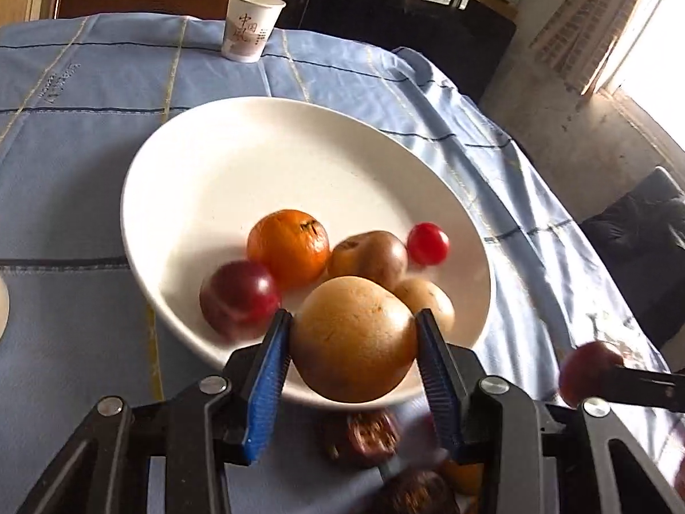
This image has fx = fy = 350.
Is the width of the large tan fruit at (354, 329) over 10 centimeters? No.
Taking the large tan fruit at (354, 329) as reference, does the shallow white glazed plate at (220, 152) lie to the right or left of it in the picture? Left.
Camera-relative depth: does the large tan fruit at (354, 329) move closer or farther to get to the shallow white glazed plate at (220, 152)? Farther.
Measured from the large tan fruit at (354, 329), is the shallow white glazed plate at (220, 152) up or down in the camera frame? Up.
